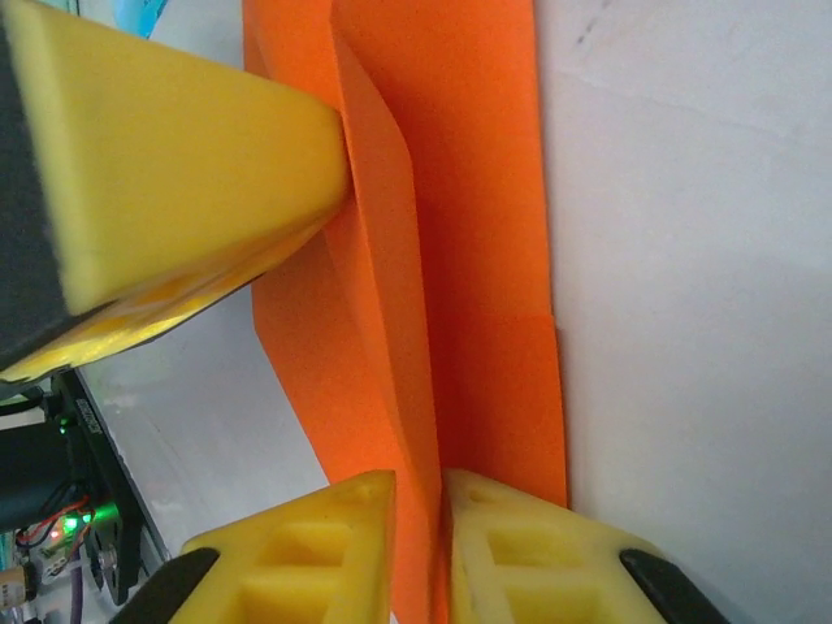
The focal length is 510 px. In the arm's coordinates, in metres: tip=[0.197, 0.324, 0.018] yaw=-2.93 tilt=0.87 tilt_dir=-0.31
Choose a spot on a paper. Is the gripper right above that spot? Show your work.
Paper: pixel (455, 260)
Spot straight below the gripper: (452, 481)
Gap right in the image ≈ 0.004 m
Gap up in the image ≈ 0.043 m
Image right, in the arm's axes = (cos(yaw), sin(yaw)) = (cos(-2.93), sin(-2.93)) = (-0.978, -0.210)
Image up, in the arm's axes = (-sin(yaw), cos(yaw)) = (0.210, -0.978)
Move = gap right × image right + gap up × image up = 0.004 × (-0.978, -0.210) + 0.043 × (0.210, -0.978) = (0.005, -0.043) m
Target = tip + move = (0.197, 0.324) + (0.005, -0.043) = (0.202, 0.281) m
Distance to move = √(0.005² + (-0.043)²) = 0.043 m
Lined up (within 0.02 m)? 0.043 ≥ 0.02, so no
